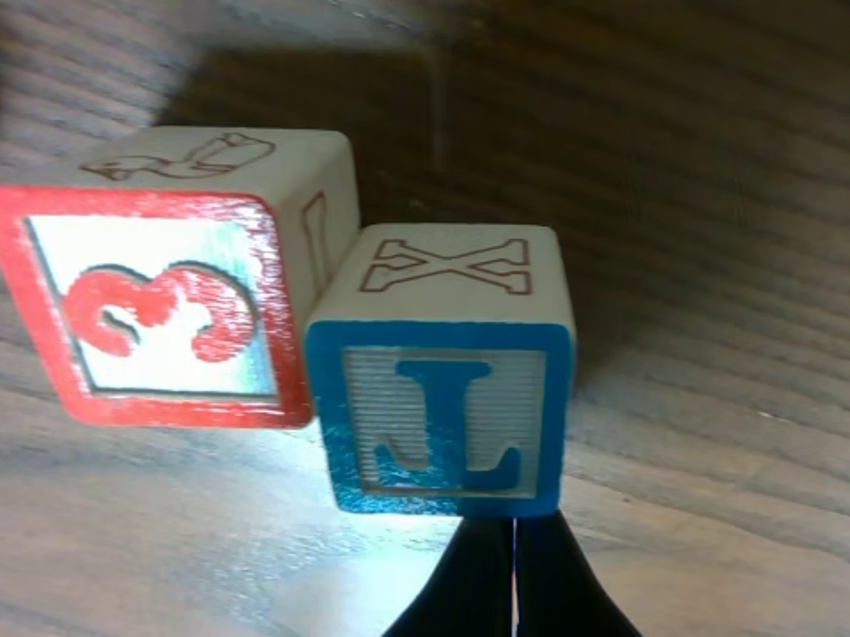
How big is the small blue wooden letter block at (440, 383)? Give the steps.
Physical span ~ 4.0 cm
Edge pixels: (440, 225), (440, 512)
Span in the image = 512 - 225 = 287 px
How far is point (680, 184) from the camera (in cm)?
8.5
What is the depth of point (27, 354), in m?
0.100
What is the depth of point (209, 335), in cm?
6.4
